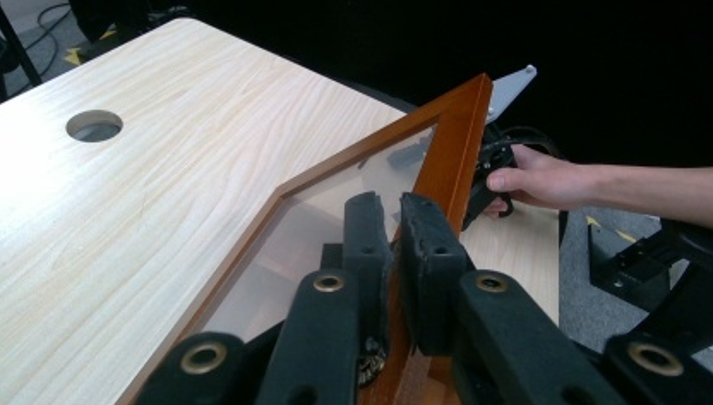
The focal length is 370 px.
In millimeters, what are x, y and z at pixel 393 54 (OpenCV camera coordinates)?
(70, -281, 703)

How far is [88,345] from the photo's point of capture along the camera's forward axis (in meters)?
0.262

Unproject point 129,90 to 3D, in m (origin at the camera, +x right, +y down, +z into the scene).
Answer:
(-0.263, -0.130, 0.425)

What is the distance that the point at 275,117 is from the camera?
0.459 m

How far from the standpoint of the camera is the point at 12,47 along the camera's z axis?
958 millimetres

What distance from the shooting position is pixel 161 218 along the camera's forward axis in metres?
0.337

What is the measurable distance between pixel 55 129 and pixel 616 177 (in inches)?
22.18

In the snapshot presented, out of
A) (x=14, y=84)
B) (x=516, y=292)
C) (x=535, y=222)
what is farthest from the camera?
(x=14, y=84)

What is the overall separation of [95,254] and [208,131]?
0.176 meters

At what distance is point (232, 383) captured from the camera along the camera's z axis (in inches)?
2.11

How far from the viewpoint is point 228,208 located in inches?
14.28

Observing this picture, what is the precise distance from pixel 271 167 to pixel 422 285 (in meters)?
0.352

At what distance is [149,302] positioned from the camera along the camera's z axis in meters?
0.290

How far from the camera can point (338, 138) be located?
0.466 metres

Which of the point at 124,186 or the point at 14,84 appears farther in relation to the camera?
the point at 14,84

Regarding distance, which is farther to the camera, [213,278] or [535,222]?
[535,222]

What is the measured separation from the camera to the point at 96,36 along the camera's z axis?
1350mm

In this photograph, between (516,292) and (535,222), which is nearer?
(516,292)

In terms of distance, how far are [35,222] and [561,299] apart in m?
1.460

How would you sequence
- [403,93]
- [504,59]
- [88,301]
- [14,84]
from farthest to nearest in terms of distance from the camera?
1. [14,84]
2. [403,93]
3. [504,59]
4. [88,301]

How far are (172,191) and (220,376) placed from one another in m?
0.345

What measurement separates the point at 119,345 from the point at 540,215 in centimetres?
46.6

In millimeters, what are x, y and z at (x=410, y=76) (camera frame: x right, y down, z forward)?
(104, -243, 716)
